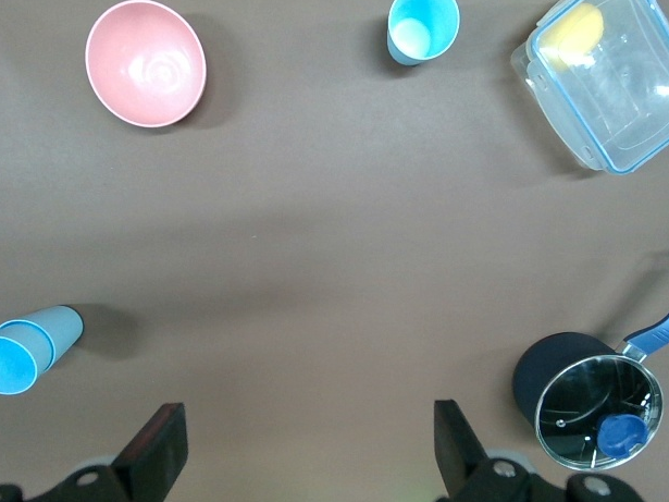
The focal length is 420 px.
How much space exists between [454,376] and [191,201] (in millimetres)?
453

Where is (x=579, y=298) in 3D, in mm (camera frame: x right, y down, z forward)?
(354, 69, 600)

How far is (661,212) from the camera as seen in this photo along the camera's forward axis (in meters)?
0.573

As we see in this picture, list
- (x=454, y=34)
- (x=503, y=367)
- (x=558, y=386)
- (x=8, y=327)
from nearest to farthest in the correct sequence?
(x=454, y=34) → (x=8, y=327) → (x=558, y=386) → (x=503, y=367)

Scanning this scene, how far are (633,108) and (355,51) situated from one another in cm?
34.5

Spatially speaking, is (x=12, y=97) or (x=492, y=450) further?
(x=492, y=450)

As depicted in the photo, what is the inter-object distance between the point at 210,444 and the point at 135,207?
376 millimetres

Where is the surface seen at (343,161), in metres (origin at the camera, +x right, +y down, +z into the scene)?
(0.012, -0.117, 0.555)

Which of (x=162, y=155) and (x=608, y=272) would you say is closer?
(x=162, y=155)

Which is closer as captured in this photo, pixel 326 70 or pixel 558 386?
pixel 326 70

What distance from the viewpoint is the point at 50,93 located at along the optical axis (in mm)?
533

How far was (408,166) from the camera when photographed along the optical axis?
1.828 feet

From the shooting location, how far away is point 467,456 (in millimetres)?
113

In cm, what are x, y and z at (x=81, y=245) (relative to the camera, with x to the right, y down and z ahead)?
(-34.8, -0.7, 57.7)

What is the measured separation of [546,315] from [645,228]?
0.180 m

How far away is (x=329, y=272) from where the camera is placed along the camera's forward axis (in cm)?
58.9

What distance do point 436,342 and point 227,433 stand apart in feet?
1.142

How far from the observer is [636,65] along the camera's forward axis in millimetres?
488

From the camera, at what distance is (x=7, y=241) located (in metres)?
0.575

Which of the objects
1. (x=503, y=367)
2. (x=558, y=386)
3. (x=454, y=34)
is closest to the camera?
(x=454, y=34)

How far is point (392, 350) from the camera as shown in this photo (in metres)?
0.616

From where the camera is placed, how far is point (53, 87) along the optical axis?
0.532 metres

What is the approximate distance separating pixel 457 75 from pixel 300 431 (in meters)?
0.554
